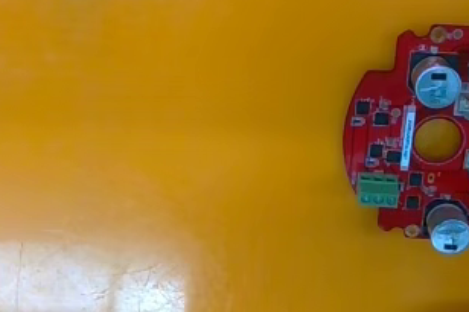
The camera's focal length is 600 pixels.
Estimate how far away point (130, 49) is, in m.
0.228
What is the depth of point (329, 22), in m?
0.226
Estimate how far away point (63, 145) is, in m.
0.244
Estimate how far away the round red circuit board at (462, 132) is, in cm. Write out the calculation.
Actual size ≈ 8.6 cm
Edge pixels: (462, 26), (462, 248)
Apparent size = 248 - 26 = 222 px
Depth = focal length · actual size / apparent size = 600 · 8.6 / 222 = 23.2 cm
